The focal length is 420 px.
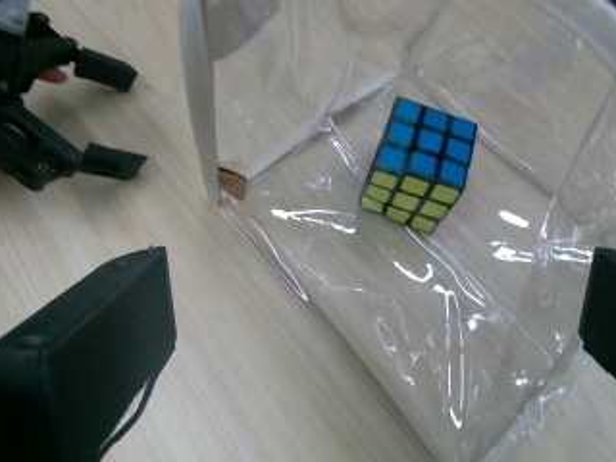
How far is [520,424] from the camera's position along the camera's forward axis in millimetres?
238

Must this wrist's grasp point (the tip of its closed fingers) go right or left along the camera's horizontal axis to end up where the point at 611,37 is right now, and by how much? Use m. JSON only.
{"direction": "right", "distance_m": 0.062}

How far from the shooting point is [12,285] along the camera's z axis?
11.37 inches

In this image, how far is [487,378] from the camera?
0.819 feet

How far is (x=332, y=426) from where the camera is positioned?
0.799 ft

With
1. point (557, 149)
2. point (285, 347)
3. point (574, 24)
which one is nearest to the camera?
point (574, 24)

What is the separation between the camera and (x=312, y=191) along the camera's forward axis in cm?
30.8

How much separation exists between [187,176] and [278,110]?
8.9cm

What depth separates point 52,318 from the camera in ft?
0.206

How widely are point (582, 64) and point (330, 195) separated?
0.869 ft

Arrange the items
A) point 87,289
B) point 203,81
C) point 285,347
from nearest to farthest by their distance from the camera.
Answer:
point 87,289, point 203,81, point 285,347

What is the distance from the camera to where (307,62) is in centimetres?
36.3

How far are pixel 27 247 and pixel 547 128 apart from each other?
400mm

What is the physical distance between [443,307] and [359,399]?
0.080 m

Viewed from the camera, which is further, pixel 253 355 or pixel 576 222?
pixel 576 222

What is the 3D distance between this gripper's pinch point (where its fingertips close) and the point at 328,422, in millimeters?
170

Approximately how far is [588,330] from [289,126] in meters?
0.281

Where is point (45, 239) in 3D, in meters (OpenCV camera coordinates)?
(-0.181, 0.006, 0.302)

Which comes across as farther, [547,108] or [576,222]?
[547,108]

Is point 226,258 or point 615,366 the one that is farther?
point 226,258

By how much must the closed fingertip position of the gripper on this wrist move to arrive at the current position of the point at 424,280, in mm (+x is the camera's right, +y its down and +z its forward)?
(62, 27, 166)

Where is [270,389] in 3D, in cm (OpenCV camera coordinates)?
(-2.2, 9.6, 25.4)

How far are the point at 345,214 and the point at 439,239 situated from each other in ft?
0.226

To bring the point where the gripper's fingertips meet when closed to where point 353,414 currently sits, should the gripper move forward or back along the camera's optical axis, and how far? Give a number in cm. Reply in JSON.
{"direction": "forward", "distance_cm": 13.4}

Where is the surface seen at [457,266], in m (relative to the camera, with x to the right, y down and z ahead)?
(0.102, 0.024, 0.280)

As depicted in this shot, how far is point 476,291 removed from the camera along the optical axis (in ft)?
0.894

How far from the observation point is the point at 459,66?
0.357 meters
